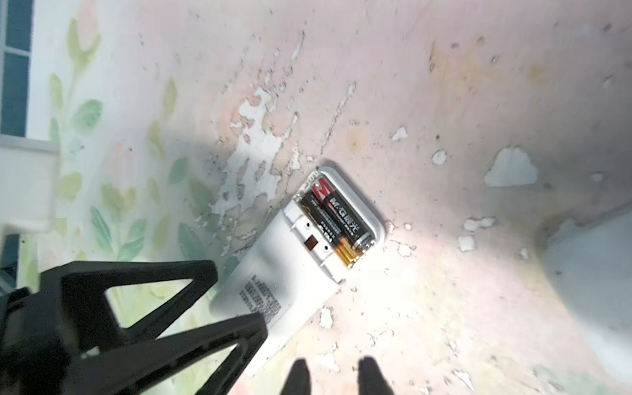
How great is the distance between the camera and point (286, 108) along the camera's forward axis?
208 millimetres

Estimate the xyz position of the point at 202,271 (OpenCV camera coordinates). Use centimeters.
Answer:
(-6.9, 4.2, 20.9)

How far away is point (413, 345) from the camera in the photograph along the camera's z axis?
177 mm

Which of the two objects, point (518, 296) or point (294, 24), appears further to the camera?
point (294, 24)

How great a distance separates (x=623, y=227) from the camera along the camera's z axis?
0.393 feet

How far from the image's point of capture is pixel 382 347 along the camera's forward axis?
186 mm

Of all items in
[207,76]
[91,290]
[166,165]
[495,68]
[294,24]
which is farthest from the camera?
[166,165]

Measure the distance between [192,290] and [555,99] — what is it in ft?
0.699

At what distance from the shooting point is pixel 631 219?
0.119 m

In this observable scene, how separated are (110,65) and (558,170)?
0.344 metres

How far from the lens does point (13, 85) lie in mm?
418

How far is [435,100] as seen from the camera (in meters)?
0.163

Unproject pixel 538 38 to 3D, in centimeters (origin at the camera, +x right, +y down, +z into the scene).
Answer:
(9.7, -6.5, 13.9)

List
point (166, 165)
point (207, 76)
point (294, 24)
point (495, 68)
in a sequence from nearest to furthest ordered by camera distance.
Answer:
point (495, 68) < point (294, 24) < point (207, 76) < point (166, 165)

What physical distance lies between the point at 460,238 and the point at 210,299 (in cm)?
18.1

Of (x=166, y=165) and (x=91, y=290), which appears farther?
(x=166, y=165)

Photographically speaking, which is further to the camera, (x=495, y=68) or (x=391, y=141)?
(x=391, y=141)

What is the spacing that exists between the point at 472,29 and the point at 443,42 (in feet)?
0.045

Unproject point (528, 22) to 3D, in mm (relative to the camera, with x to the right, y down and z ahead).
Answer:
(94, -72, 141)

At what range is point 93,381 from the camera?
11.9 cm

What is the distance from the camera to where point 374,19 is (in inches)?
6.93

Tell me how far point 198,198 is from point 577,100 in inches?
9.20

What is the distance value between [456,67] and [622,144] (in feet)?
0.239
